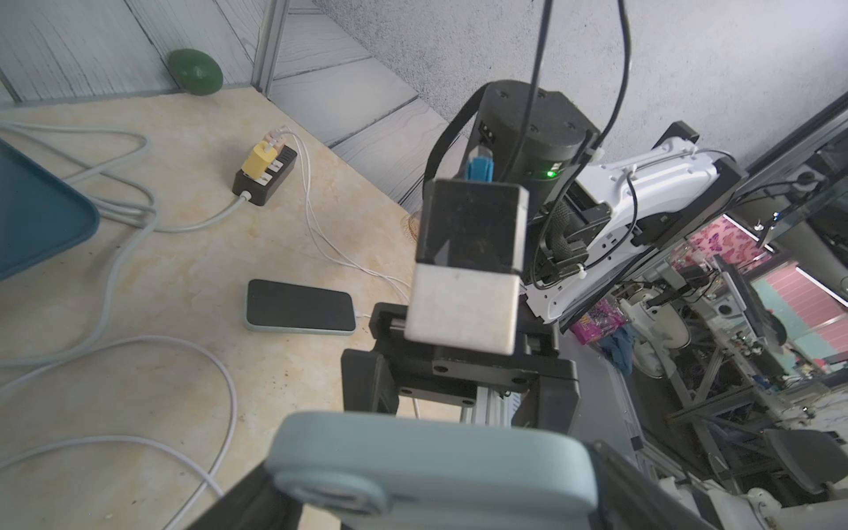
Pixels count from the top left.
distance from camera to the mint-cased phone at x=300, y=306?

41.5 centimeters

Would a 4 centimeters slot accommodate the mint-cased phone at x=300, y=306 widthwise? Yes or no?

no

